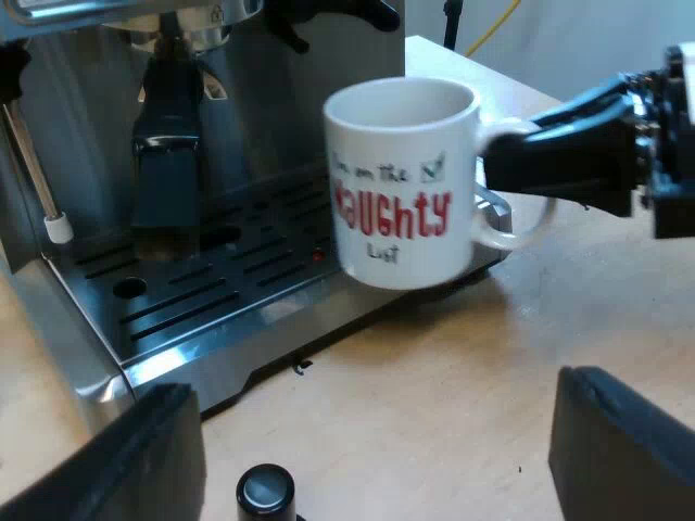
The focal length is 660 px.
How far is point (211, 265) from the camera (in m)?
0.407
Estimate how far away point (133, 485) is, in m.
0.088
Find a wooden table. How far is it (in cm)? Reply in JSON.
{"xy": [456, 402], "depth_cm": 40.7}
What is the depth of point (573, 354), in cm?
44.6
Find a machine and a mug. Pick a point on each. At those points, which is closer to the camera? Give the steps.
Machine: at (250, 109), depth: about 43.7 cm
Mug: at (402, 185), depth: about 32.5 cm
Comparison: 32.5 < 43.7
Answer: mug
